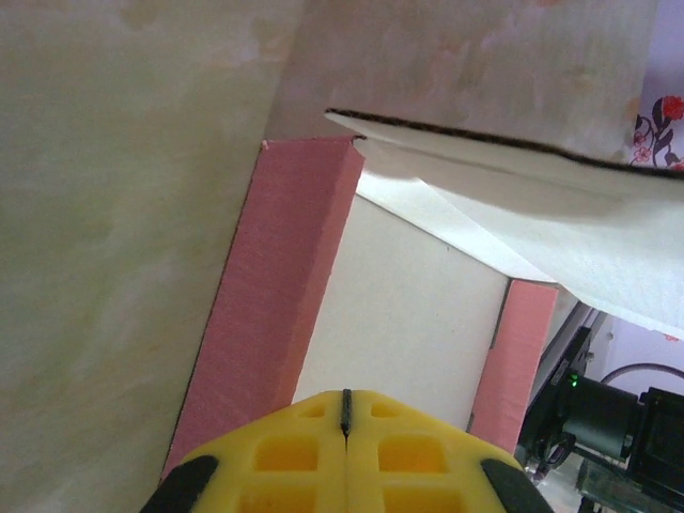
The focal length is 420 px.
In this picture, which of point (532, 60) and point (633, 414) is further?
point (633, 414)

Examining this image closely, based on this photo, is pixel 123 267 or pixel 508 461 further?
pixel 123 267

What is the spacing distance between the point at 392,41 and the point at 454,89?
43 millimetres

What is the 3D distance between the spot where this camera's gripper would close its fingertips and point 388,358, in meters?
0.072

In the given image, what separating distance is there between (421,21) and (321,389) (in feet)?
0.414

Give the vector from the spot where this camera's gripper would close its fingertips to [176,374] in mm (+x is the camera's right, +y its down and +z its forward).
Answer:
(-39, -2, 2)

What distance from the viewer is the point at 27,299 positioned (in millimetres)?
72

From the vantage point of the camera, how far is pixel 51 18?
6.7 cm

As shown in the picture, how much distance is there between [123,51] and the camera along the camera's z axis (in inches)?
2.96

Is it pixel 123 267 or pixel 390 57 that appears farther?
pixel 390 57

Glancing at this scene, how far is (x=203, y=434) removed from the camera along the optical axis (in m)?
0.092

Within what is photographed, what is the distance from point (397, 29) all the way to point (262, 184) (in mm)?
72

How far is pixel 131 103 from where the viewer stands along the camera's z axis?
0.078 metres

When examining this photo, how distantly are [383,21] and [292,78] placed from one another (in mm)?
41

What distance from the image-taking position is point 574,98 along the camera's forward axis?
11.09 inches

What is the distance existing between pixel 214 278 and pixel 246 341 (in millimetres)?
19

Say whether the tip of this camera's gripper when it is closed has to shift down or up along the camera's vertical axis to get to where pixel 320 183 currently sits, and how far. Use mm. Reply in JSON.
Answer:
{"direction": "up", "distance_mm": 45}

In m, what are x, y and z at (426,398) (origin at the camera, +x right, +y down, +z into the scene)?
(0.040, 0.068, 0.199)

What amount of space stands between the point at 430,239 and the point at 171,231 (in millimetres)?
108

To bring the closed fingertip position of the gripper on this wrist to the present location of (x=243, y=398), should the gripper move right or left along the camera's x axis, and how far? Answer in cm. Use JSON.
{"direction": "left", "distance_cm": 2.2}

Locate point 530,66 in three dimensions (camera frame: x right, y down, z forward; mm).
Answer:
(97, -98, 215)

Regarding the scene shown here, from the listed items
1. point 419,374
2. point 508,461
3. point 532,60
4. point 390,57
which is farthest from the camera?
point 532,60

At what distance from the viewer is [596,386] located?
38.6cm

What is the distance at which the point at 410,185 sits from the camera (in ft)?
0.352

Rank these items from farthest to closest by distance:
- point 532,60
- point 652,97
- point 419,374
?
point 652,97 → point 532,60 → point 419,374

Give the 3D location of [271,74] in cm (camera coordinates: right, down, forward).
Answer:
(-1.7, -4.3, 9.9)

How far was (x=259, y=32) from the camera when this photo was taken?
0.311ft
